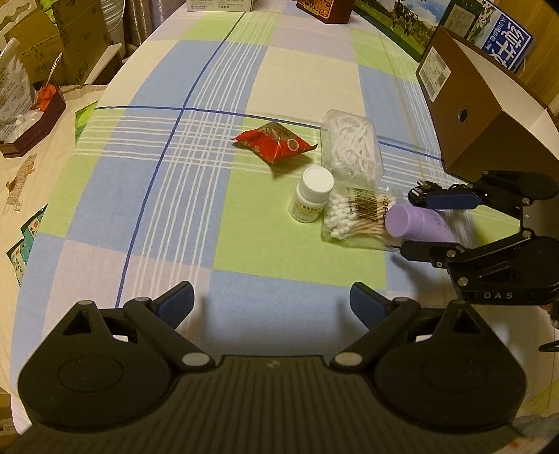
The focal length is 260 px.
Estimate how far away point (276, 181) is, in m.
0.240
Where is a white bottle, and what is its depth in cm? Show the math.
Position in the image: (311, 194)
Opposite edges: (296, 186), (326, 202)
Size in the image = sqrt((326 - 296)**2 + (202 - 186)**2) = 34 px
True size ~ 2.6 cm
Distance from the camera = focal length * true size / size in the image = 260 * 2.6 / 34 = 19.9 cm
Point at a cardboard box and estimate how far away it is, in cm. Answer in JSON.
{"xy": [468, 87], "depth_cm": 22.3}
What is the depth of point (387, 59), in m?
0.379
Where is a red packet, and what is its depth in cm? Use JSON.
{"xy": [272, 140], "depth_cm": 22.6}
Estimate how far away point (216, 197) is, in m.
0.225
